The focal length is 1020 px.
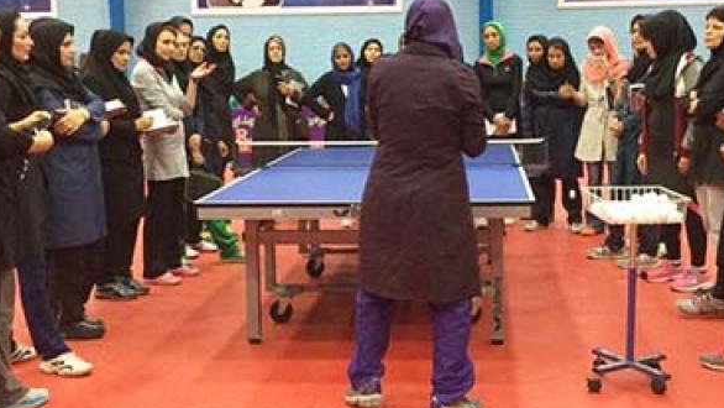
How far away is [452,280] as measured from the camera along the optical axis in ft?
12.7

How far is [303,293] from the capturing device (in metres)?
6.06

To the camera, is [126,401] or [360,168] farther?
[360,168]

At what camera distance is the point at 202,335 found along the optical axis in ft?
17.7

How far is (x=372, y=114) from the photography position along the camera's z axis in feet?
13.0

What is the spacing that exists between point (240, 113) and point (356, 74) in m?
2.89

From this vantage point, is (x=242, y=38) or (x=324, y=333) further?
(x=242, y=38)

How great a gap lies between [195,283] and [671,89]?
10.5 feet

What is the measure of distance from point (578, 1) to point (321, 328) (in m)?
6.98

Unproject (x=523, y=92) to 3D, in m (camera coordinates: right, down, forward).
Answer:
(1.33, -0.92, 8.30)

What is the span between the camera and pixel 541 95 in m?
8.02

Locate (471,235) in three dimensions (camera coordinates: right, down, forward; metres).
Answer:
(0.43, 0.12, 3.95)

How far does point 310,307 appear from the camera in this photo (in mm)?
5957

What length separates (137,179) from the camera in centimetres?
584

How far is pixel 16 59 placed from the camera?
450cm

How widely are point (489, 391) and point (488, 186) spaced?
1.08m

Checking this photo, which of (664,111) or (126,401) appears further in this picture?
(664,111)

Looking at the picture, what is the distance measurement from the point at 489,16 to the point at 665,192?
6.96 metres

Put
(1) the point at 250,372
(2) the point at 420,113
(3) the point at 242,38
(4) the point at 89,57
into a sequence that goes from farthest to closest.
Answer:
(3) the point at 242,38, (4) the point at 89,57, (1) the point at 250,372, (2) the point at 420,113

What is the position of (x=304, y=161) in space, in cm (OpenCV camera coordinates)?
(-37, -28, 657)

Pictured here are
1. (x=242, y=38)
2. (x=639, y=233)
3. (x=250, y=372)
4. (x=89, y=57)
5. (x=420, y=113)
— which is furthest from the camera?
(x=242, y=38)

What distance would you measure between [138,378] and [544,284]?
2.77m

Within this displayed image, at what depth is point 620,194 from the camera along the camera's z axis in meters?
6.47
